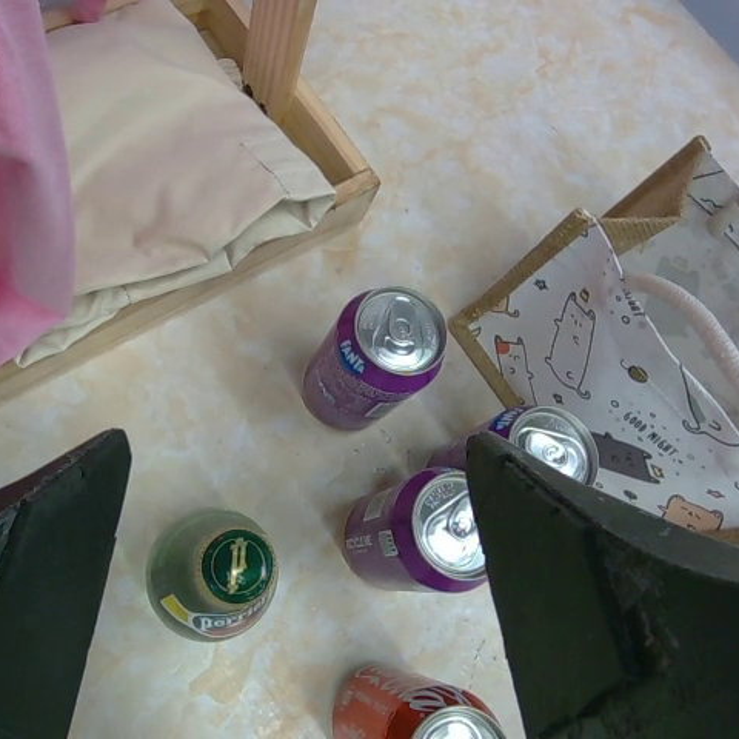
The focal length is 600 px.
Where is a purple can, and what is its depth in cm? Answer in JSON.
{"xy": [411, 535], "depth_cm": 29.8}
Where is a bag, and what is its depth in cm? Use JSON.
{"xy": [558, 334], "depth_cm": 37.8}
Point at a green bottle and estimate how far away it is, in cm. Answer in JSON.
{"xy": [213, 573], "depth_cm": 20.4}
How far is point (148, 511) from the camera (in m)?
0.386
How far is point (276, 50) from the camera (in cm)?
41.6
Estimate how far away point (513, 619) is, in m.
0.117
